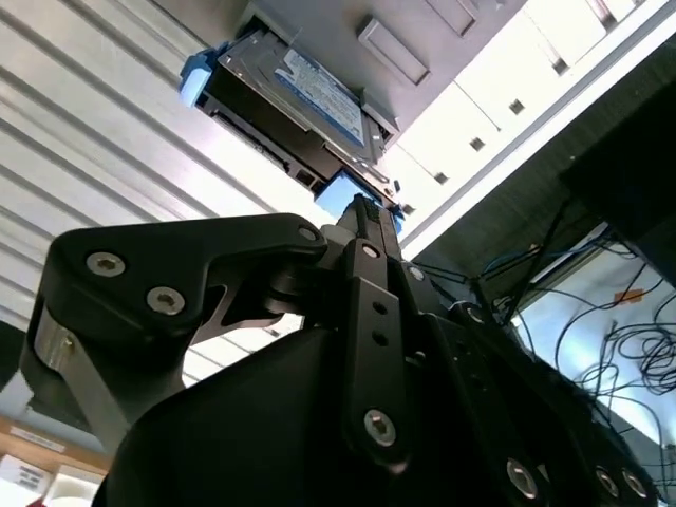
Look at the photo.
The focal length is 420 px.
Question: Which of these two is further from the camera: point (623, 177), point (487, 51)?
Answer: point (623, 177)

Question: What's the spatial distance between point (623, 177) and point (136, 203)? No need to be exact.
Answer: 1.14 m

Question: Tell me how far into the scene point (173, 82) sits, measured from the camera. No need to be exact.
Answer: 0.31 m

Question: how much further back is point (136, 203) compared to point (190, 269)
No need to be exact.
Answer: 0.29 m

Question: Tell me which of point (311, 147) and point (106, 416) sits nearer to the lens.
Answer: point (106, 416)

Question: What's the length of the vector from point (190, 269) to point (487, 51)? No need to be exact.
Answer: 0.30 m

